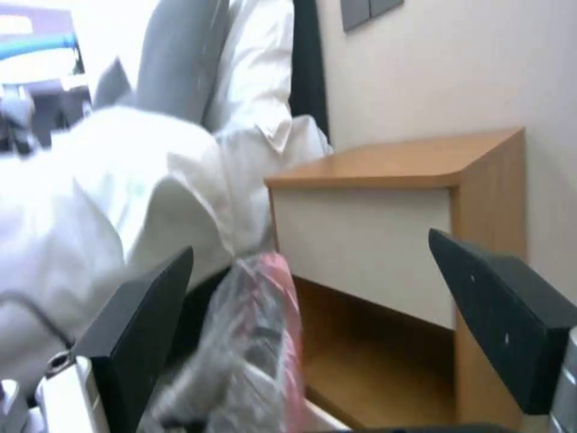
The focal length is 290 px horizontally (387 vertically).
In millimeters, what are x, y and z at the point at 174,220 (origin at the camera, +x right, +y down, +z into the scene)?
(-199, 1, 507)

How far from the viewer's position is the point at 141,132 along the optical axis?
444 mm

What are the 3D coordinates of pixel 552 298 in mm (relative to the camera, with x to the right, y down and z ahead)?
(69, 15, 77)

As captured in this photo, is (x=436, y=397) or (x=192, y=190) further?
(x=436, y=397)

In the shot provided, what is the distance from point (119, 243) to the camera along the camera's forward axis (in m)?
0.48

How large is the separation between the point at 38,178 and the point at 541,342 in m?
0.58

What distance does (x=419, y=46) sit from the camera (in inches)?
26.38

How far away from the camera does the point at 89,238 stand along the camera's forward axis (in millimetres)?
455

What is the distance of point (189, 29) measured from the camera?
73.1cm

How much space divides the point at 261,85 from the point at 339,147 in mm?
283

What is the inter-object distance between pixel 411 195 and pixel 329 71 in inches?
22.59

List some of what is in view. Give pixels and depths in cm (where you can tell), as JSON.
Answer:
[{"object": "desk", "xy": [397, 169], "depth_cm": 42.4}, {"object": "bag", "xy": [264, 337]}]

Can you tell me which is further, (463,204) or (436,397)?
(436,397)

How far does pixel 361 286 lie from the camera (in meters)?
0.51

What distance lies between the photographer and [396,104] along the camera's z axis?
0.74 meters

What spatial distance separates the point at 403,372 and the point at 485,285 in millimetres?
672

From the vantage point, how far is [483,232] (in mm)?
422
